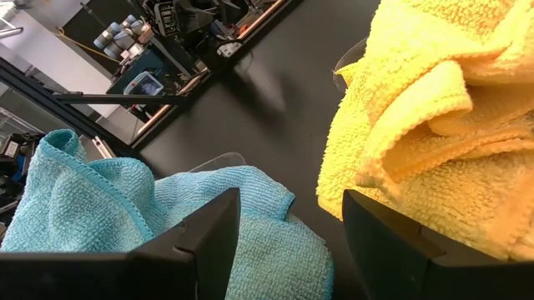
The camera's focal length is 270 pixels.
> The distance from the gripper fingertips to the yellow towels located at (x=434, y=109) is what? In centimetres, please. Number only.
5.9
> In this image, how far are the gripper's fingertips from the teal towels located at (x=101, y=209)? In centimetres, please. Number only.
9.5
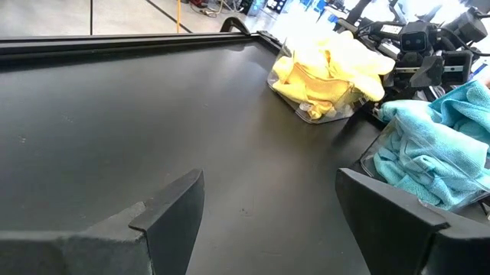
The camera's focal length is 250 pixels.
> The distance from the gripper fingertips to the bins located at (x=308, y=112) is what? In centimetres, please. Number only.
40.8
